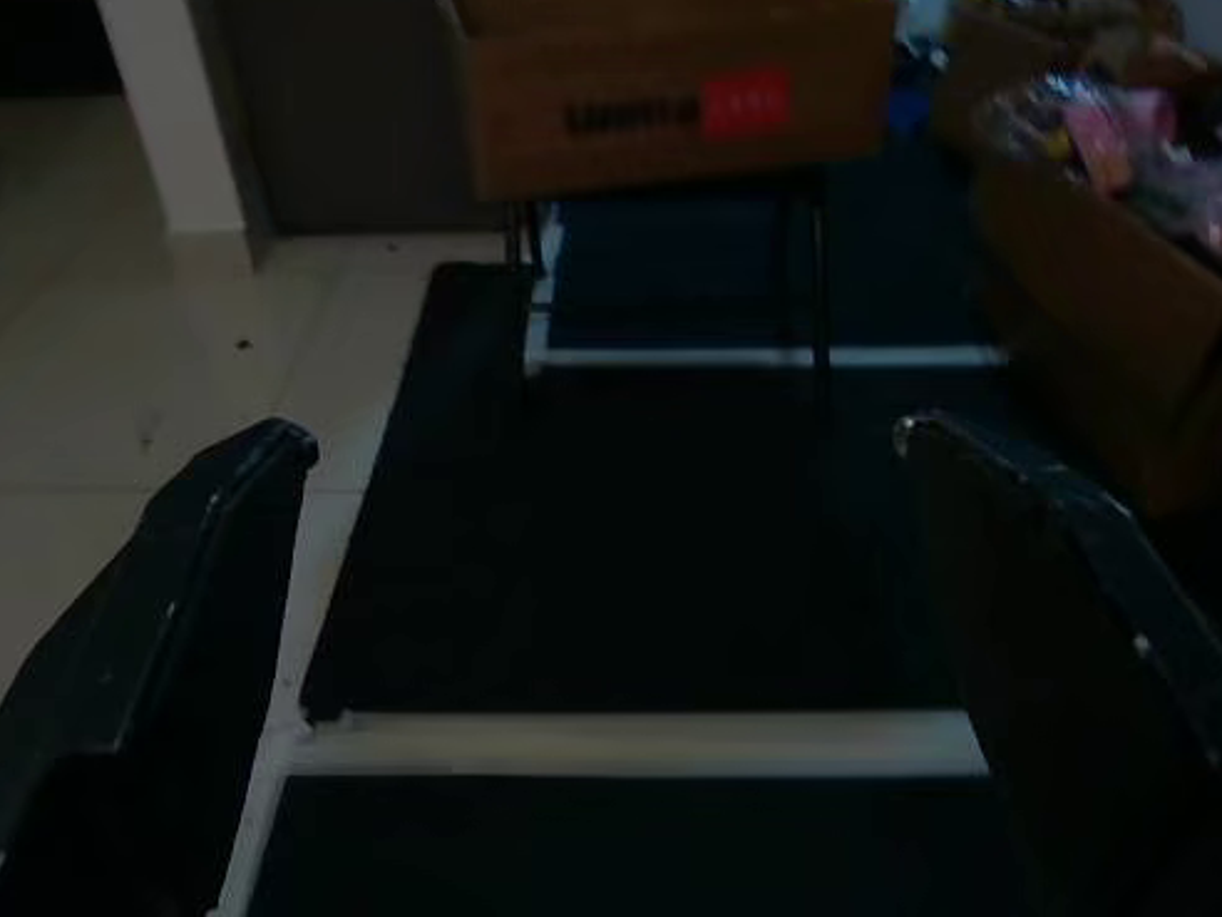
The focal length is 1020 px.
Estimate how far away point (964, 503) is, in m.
0.094
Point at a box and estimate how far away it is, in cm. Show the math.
Location: (661, 60)
Edges: (463, 84), (892, 34)
Size in the image = sqrt((892 - 463)**2 + (84 - 34)**2) = 432 px
True size ~ 41.8 cm
Depth = focal length * true size / size in the image = 1020 * 41.8 / 432 = 98.7 cm
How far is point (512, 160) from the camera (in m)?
0.997
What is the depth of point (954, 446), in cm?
9.8
